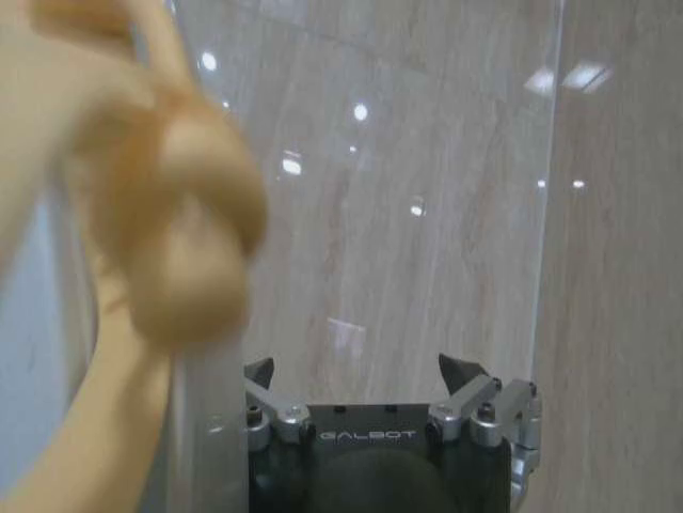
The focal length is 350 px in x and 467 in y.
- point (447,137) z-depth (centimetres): 52.9
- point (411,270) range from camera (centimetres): 48.0
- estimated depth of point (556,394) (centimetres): 45.6
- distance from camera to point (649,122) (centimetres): 41.3
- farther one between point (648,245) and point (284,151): point (284,151)
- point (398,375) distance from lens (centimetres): 44.8
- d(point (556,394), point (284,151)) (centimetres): 45.3
